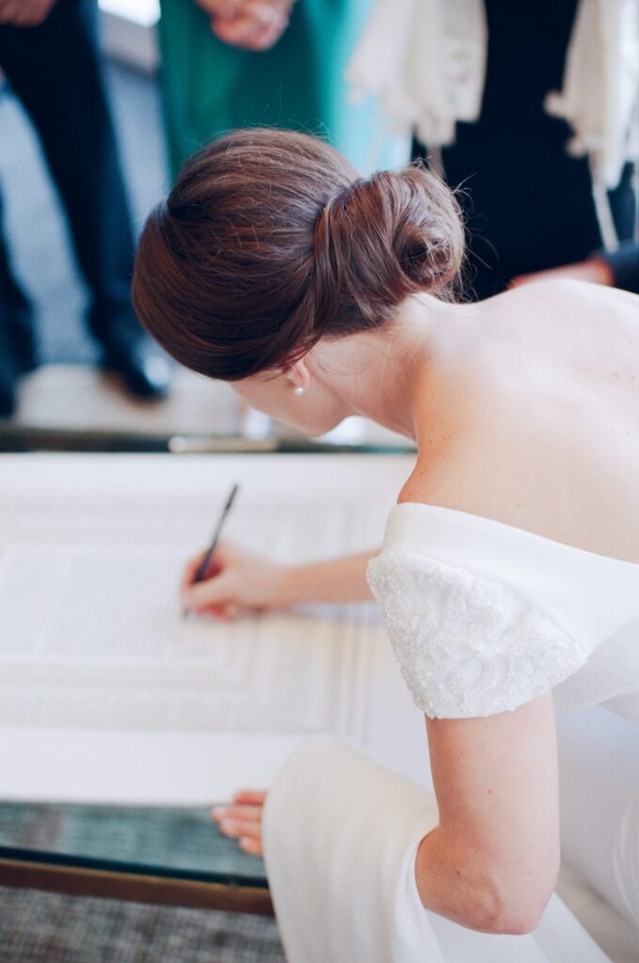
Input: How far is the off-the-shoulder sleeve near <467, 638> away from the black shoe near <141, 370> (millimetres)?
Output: 1371 mm
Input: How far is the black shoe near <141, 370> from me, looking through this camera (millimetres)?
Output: 2217 mm
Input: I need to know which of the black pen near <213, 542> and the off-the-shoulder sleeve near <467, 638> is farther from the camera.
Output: the black pen
